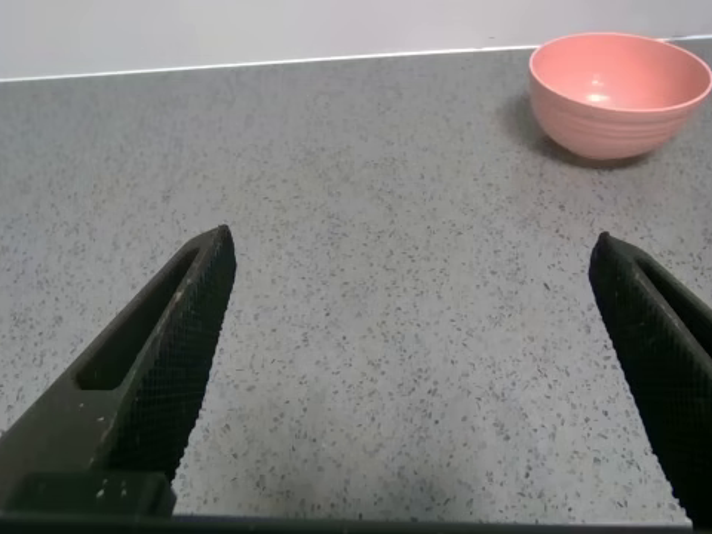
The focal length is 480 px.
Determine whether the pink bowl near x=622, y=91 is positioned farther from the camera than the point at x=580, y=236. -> Yes.
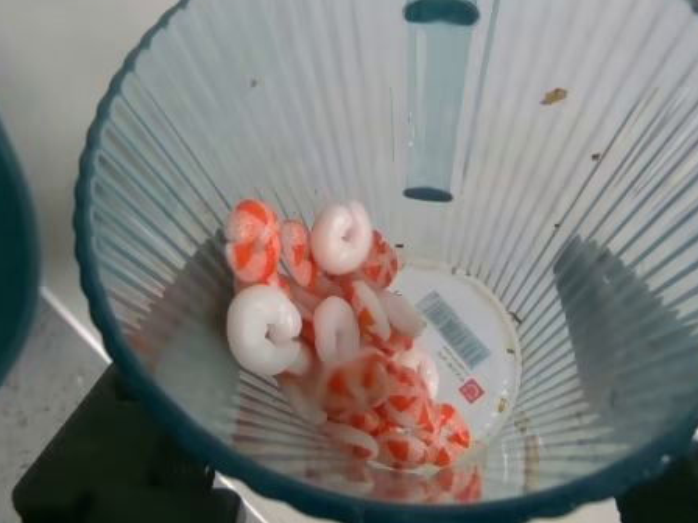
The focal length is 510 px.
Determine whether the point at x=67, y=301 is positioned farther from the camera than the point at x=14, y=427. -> Yes.
